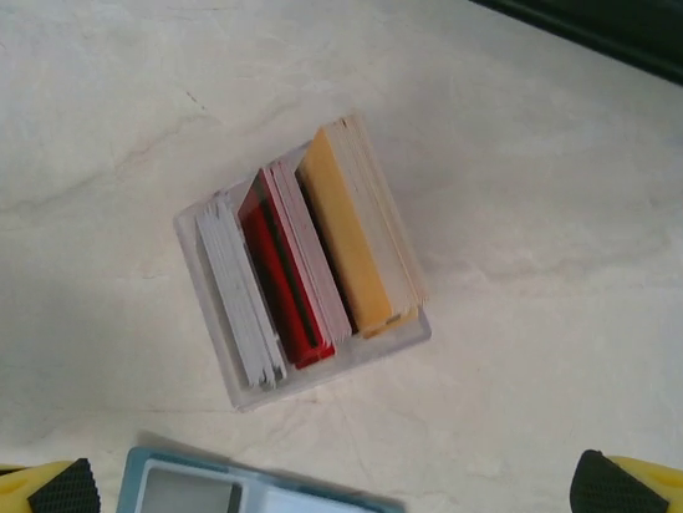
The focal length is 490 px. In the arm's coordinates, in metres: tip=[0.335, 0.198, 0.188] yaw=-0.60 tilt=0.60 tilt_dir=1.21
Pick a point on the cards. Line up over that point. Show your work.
Cards: pixel (309, 282)
Spot straight below the gripper: (385, 405)
Error right in the picture: about -0.029 m
Error up in the picture: about 0.058 m
Picture right, in the arm's axes = (cos(yaw), sin(yaw)) = (cos(-0.60), sin(-0.60)) = (0.825, -0.565)
Picture up, in the arm's axes = (-sin(yaw), cos(yaw)) = (0.565, 0.825)
Move = error right * picture right + error up * picture up = -0.029 * (0.825, -0.565) + 0.058 * (0.565, 0.825) = (0.009, 0.064) m
Target = tip + move = (0.335, 0.198) + (0.009, 0.064) = (0.344, 0.262) m
Length of the move = sqrt(0.009^2 + 0.064^2) = 0.065 m
Lined up before moving (within 0.02 m)? 0.065 >= 0.02, so no
